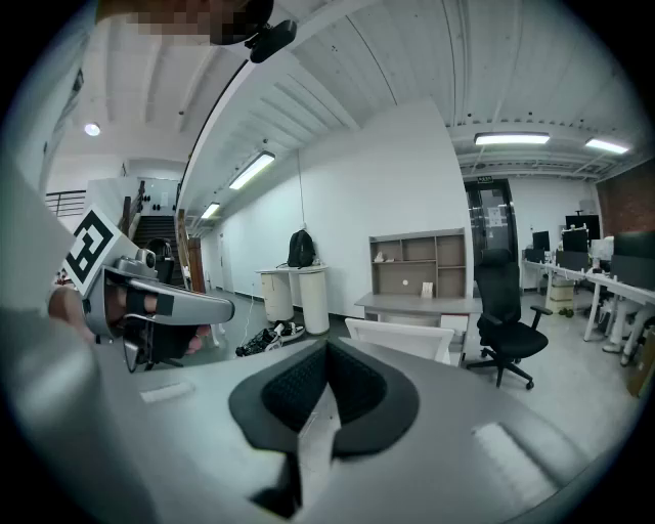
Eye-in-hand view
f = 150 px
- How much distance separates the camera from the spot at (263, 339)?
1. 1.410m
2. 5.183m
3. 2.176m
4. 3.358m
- 1
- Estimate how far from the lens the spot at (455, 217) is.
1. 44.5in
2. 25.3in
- 1
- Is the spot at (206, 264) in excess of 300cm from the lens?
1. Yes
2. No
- 1
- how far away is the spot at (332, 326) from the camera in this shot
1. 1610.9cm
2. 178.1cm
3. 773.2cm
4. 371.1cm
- 2
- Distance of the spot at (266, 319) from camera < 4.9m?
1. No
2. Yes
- 2
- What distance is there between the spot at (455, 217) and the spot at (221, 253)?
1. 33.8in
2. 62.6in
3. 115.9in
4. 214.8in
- 4
